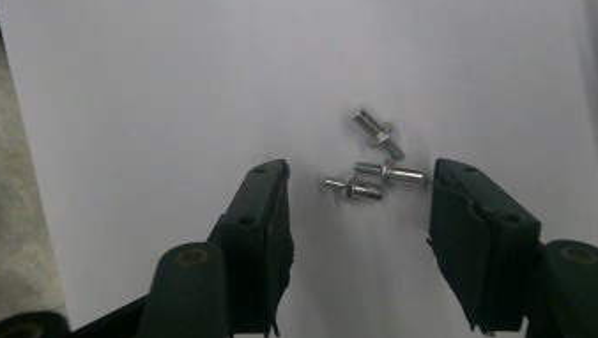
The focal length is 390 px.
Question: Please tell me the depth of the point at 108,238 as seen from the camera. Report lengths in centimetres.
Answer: 12.4 cm

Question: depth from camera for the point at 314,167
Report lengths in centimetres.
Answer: 11.3 cm

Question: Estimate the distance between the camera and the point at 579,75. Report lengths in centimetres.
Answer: 10.1 cm

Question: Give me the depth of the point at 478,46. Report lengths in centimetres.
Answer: 10.4 cm

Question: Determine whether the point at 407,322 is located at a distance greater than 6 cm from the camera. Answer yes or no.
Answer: yes

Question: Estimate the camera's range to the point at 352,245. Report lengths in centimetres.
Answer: 11.3 cm

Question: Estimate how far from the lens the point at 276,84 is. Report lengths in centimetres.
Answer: 11.3 cm

